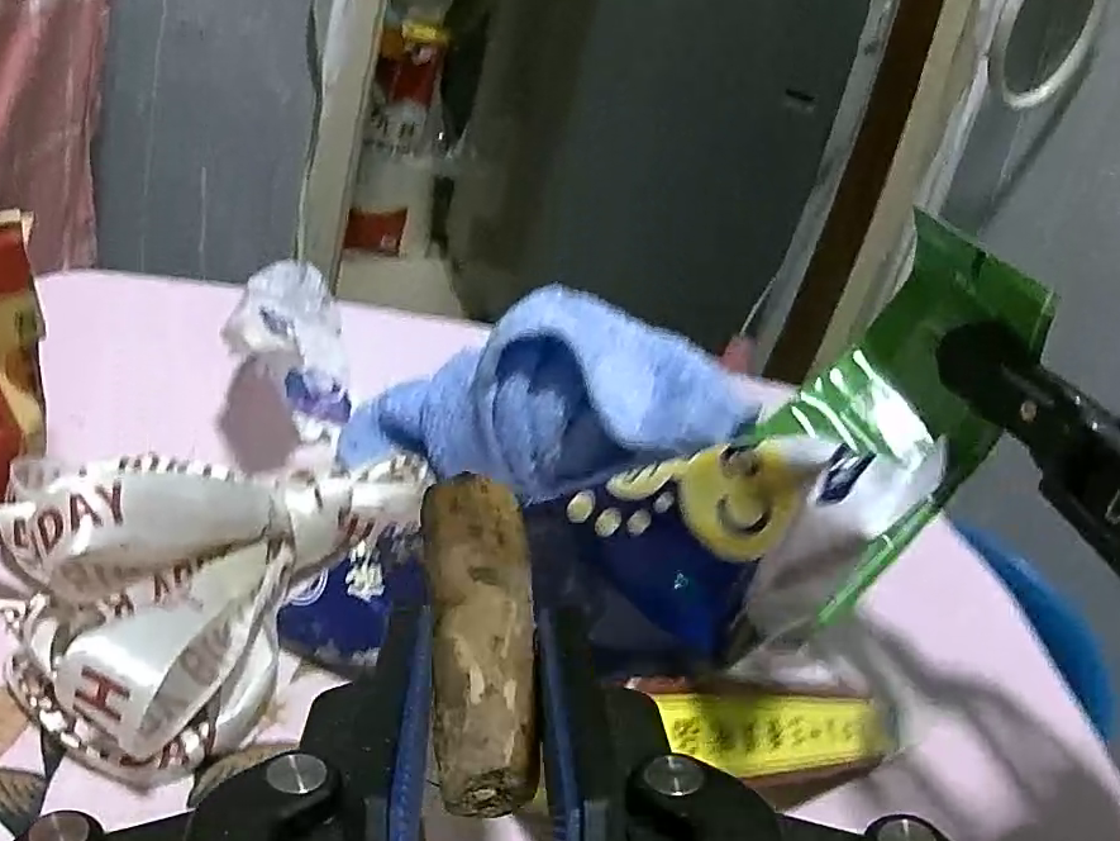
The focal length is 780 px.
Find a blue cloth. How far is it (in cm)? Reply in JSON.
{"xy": [573, 392], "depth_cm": 22.9}
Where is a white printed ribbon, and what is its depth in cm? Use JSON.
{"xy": [158, 569], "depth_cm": 16.3}
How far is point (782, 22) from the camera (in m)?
1.066
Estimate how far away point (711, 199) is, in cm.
122.4
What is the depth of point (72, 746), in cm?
14.0
